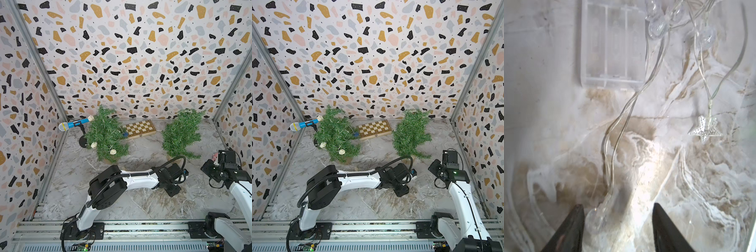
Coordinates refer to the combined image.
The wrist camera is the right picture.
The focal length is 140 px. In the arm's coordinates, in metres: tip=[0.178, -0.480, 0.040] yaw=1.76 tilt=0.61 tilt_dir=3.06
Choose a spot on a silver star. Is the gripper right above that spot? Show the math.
Silver star: pixel (705, 128)
Spot straight below the gripper: (613, 198)
Error right in the image ≈ 0.091 m
Error up in the image ≈ 0.057 m
Image right, in the arm's axes = (cos(yaw), sin(yaw)) = (cos(1.76), sin(1.76)) = (-0.188, 0.982)
Image up, in the arm's axes = (-sin(yaw), cos(yaw)) = (-0.982, -0.188)
Move = error right * image right + error up * image up = 0.091 * (-0.188, 0.982) + 0.057 * (-0.982, -0.188) = (-0.073, 0.079) m
New position = tip + move = (0.178, -0.480) + (-0.073, 0.079) = (0.105, -0.401) m
Distance to move = sqrt((-0.073)^2 + 0.079^2) = 0.108 m
Lined up (within 0.02 m)? 0.108 >= 0.02, so no
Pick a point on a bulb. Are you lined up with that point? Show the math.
Bulb: pixel (594, 218)
Spot straight below the gripper: (613, 198)
Error right in the image ≈ -0.016 m
Error up in the image ≈ -0.013 m
Image right, in the arm's axes = (cos(yaw), sin(yaw)) = (cos(1.76), sin(1.76)) = (-0.188, 0.982)
Image up, in the arm's axes = (-sin(yaw), cos(yaw)) = (-0.982, -0.188)
Move = error right * image right + error up * image up = -0.016 * (-0.188, 0.982) + (-0.013) * (-0.982, -0.188) = (0.016, -0.013) m
New position = tip + move = (0.178, -0.480) + (0.016, -0.013) = (0.194, -0.493) m
Distance to move = sqrt(0.016^2 + (-0.013)^2) = 0.021 m
Lined up (within 0.02 m)? 0.021 >= 0.02, so no
